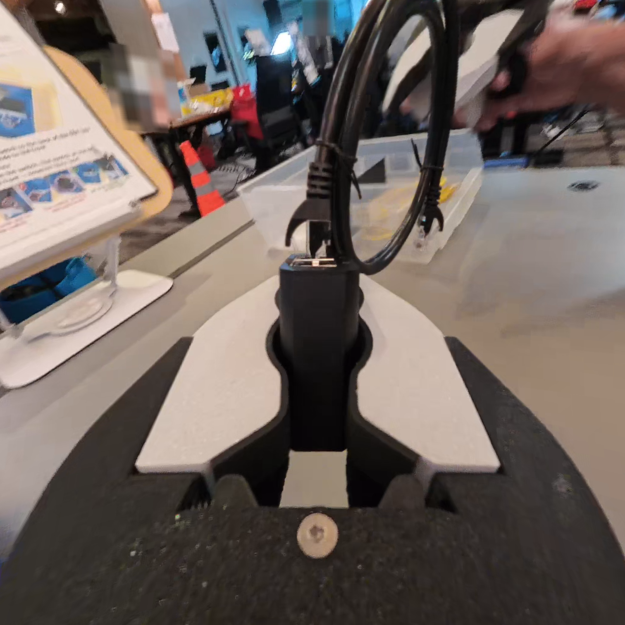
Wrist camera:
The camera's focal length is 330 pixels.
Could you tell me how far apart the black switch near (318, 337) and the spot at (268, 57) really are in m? 2.972 metres
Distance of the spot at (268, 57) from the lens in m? 2.387 metres
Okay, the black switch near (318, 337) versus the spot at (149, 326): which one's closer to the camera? The black switch near (318, 337)
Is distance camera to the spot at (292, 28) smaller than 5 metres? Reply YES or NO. YES
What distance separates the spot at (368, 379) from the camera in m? 0.080 metres
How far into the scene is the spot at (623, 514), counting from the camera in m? 0.172 metres
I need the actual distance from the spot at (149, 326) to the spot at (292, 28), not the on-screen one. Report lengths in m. 2.562 metres
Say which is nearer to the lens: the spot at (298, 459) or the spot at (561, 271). The spot at (298, 459)
